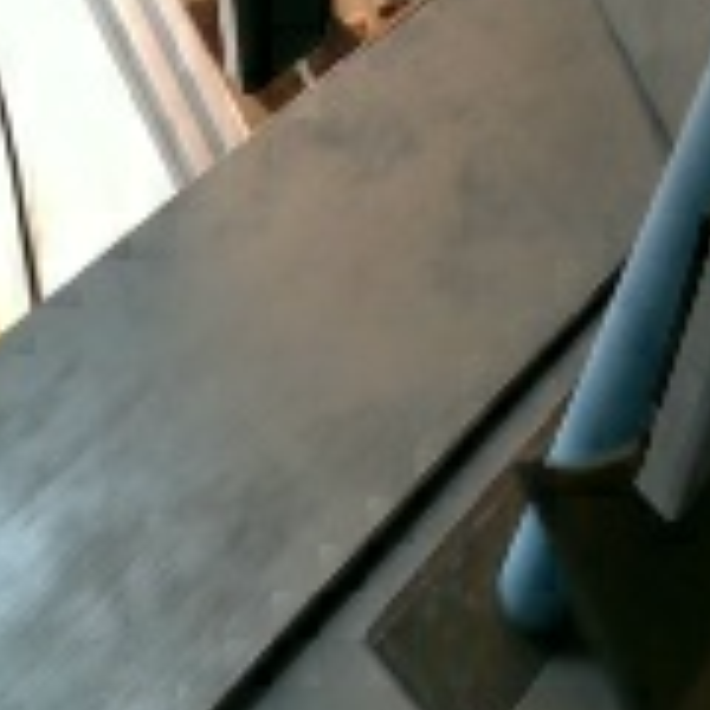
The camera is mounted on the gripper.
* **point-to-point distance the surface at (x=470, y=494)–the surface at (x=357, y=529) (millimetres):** 49
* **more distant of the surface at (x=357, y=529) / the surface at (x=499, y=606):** surface at (x=357, y=529)
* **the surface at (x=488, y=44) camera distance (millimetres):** 571
